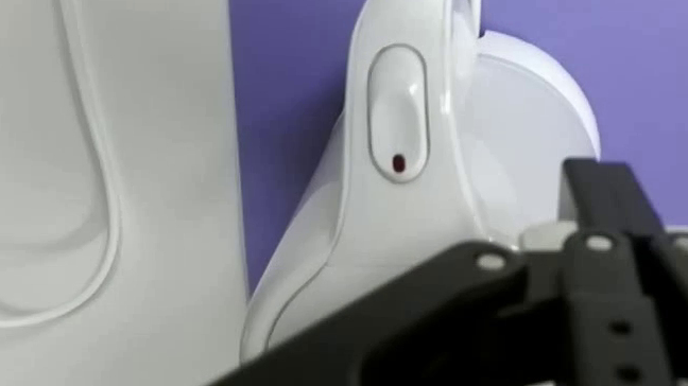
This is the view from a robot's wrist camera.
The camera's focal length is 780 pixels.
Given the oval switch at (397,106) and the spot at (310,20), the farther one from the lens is the spot at (310,20).
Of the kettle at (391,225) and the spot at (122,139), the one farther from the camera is the spot at (122,139).
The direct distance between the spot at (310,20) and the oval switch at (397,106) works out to 18.9 centimetres.
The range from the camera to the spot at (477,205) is 22.0 centimetres.
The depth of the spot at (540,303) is 12.1 centimetres.
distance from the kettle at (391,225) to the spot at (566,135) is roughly 15.5 centimetres
